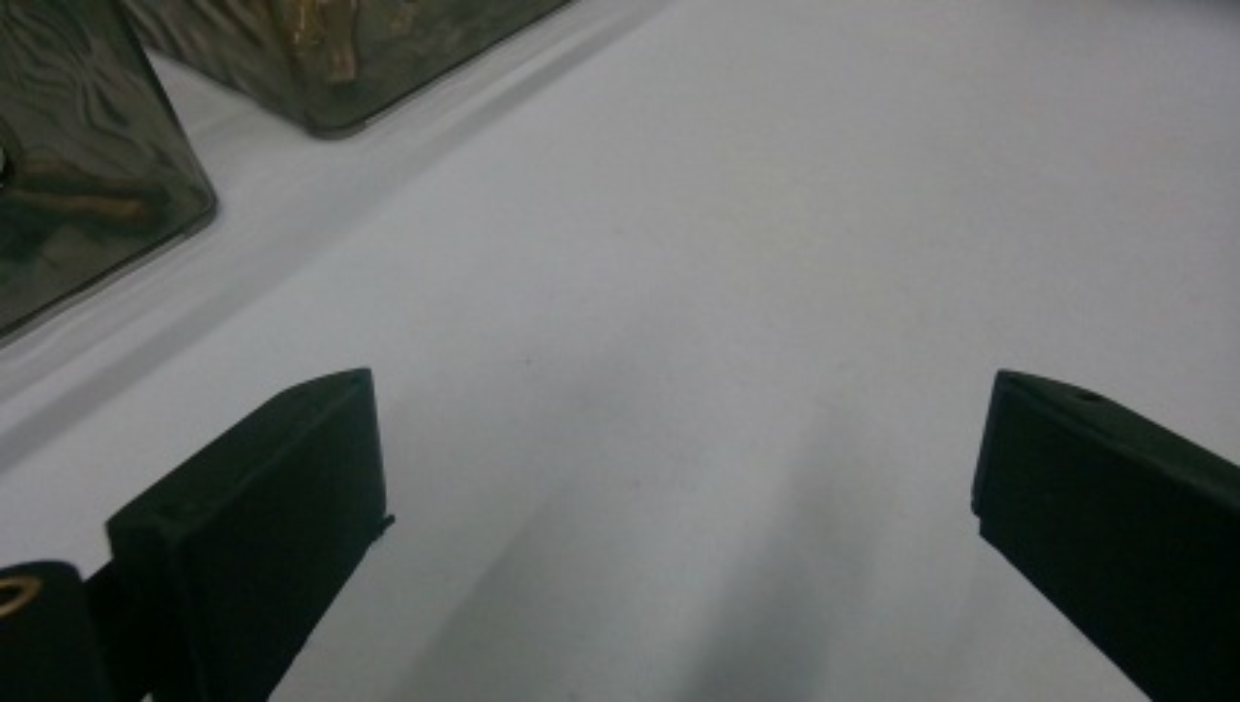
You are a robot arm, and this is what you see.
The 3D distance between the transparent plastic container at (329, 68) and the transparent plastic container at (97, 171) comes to 7cm.
